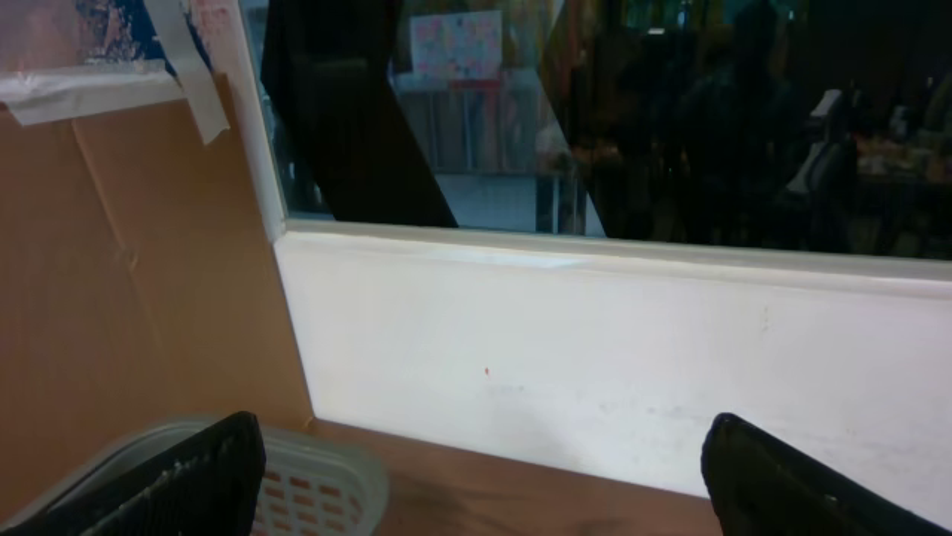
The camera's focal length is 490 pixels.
(1) Please report the distance between the fingertips and the grey plastic basket at x=322, y=496. Use a full sentence.
Solution: The separation between the fingertips and the grey plastic basket at x=322, y=496 measures 446 mm.
